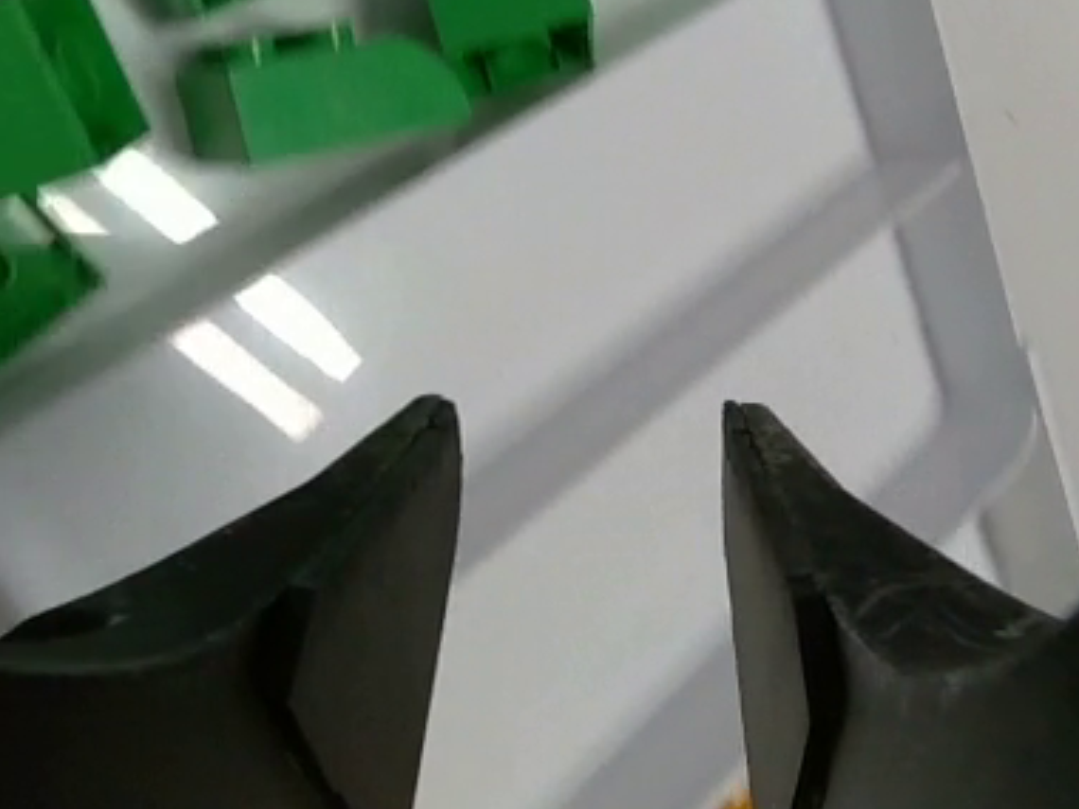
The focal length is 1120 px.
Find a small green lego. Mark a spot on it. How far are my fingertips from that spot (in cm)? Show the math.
Where the fingertips would meet: pixel (588, 425), depth: about 14.9 cm
Small green lego: pixel (299, 92), depth: about 20.5 cm
Ahead = object depth - fingertip depth = 20.5 - 14.9 = 5.6 cm
Right of the fingertips: about -5.5 cm
Down from the fingertips: about -5.5 cm
Total distance = sqrt(ahead^2 + right^2 + down^2) = sqrt(5.6^2 + (-5.5)^2 + (-5.5)^2) = 9.6 cm
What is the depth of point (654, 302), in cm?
30.5
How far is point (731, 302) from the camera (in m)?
0.324
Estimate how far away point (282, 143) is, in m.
0.205
